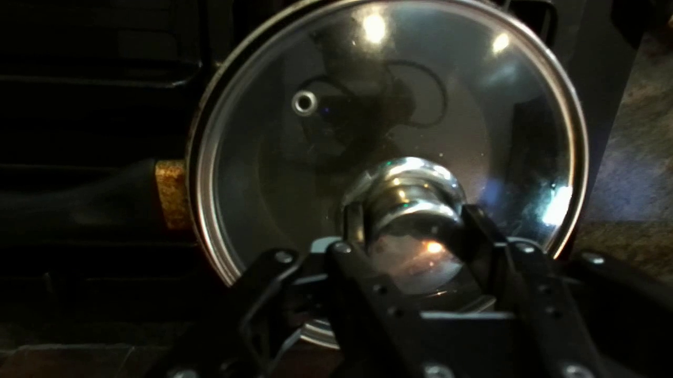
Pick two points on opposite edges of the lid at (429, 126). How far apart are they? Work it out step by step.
Actual span ≈ 17.8 cm
Edges: (190, 149), (580, 113)
Apparent span = √((580 - 190)² + (149 - 113)²) = 392 px
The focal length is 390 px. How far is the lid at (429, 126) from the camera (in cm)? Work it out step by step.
Distance from the camera = focal length × actual span / apparent span = 390 × 17.8 / 392 = 17.7 cm
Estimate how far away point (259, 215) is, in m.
0.20
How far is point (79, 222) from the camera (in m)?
0.19
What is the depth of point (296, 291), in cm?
11.3
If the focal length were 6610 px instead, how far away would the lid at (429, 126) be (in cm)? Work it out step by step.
Distance from the camera = focal length × actual span / apparent span = 6610 × 17.8 / 392 = 300.1 cm
